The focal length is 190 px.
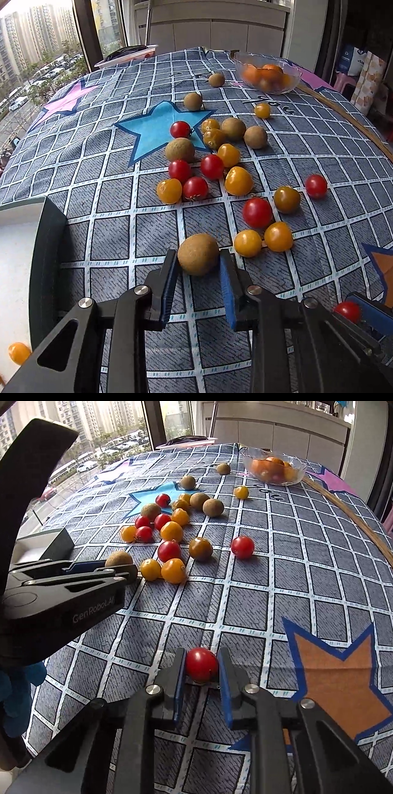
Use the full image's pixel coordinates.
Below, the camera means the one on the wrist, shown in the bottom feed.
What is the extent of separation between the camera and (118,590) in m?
0.10

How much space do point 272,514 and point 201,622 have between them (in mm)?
177

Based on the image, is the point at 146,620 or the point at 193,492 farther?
the point at 193,492

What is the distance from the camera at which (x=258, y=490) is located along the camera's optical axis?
257 millimetres

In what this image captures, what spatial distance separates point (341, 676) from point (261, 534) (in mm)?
162

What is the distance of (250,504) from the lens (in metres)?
0.23

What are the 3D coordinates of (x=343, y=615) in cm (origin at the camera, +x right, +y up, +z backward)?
(13.2, -1.4, -12.9)

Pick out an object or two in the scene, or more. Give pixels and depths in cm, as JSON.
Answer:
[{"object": "orange star", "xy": [339, 682], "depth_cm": 10.0}, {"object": "red cherry tomato", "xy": [201, 664], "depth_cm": 10.5}]

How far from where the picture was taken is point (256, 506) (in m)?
0.23

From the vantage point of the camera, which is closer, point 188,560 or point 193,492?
point 188,560

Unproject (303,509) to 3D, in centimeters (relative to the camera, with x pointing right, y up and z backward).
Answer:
(15.8, 13.4, -22.2)

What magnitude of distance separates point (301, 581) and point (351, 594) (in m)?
0.06

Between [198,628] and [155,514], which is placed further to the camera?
[155,514]

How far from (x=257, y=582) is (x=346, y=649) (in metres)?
0.10

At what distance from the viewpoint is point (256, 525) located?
7.92 inches

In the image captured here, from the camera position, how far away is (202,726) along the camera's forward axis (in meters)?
0.10

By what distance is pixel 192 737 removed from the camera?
95 mm

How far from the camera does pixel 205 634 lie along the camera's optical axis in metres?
0.14
